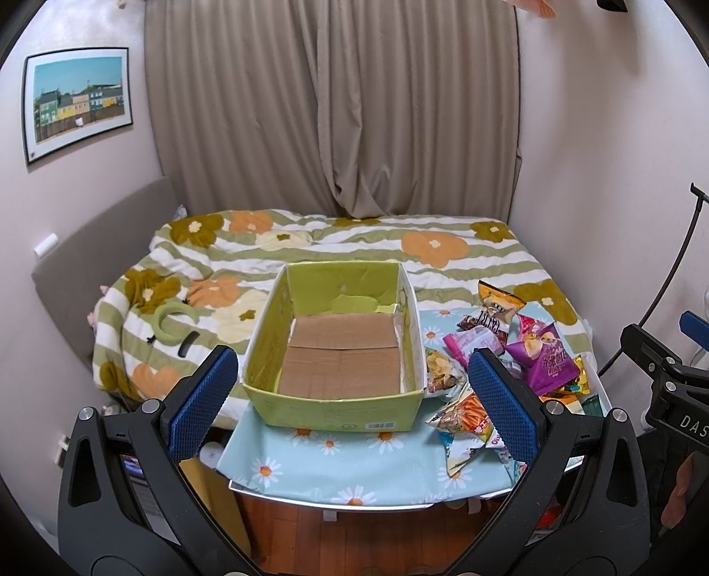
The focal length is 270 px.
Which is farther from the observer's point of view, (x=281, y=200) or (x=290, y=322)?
(x=281, y=200)

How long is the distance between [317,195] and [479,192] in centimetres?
99.2

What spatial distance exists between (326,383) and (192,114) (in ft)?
5.239

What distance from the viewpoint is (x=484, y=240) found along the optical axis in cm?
122.4

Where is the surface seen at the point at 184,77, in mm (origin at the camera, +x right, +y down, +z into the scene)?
(-969, -1116, 1033)

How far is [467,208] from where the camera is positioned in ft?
5.205

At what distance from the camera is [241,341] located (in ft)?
2.633

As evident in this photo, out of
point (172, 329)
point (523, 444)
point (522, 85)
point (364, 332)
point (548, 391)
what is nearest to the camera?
point (523, 444)

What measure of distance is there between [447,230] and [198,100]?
1.568 meters

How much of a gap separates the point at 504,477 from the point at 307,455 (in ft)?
1.011

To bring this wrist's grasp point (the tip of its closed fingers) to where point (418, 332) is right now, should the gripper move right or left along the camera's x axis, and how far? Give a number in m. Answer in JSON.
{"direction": "right", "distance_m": 0.101}

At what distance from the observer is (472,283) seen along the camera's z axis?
3.219 ft

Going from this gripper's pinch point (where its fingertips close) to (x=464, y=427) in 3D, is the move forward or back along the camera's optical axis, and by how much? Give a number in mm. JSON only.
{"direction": "forward", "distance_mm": 175}

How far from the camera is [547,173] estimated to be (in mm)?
1033

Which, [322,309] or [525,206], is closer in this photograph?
[322,309]

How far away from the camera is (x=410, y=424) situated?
0.364 metres

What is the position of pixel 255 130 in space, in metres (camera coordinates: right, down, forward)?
(-0.547, -0.785, 1.308)

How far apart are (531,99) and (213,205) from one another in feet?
6.497

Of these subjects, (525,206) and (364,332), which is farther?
(525,206)

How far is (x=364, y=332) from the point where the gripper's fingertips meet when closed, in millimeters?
441

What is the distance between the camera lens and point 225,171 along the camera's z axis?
1.424m

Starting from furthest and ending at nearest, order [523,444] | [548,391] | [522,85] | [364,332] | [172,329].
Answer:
[522,85] > [172,329] > [364,332] > [548,391] > [523,444]

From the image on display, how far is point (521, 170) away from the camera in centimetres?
127.6

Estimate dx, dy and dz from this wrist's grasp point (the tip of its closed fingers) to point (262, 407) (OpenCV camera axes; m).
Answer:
(-0.133, 0.166, 0.220)

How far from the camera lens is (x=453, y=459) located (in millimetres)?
304

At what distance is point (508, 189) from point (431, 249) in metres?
0.762

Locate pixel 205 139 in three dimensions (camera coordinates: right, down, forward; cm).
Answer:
(-86.0, -76.8, 128.5)
